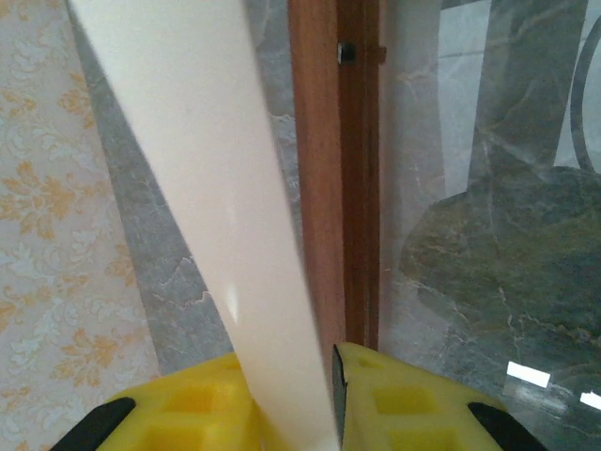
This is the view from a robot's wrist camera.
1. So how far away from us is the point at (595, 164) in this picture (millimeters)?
69 millimeters.
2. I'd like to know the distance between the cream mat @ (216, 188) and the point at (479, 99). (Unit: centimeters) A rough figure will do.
6 centimeters
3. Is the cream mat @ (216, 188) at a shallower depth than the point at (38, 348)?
yes
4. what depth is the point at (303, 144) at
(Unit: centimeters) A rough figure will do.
I'd estimate 10 centimeters.
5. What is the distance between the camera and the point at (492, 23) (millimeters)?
Looks like 74 millimeters.
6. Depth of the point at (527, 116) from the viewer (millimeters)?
Depth: 74 millimeters.
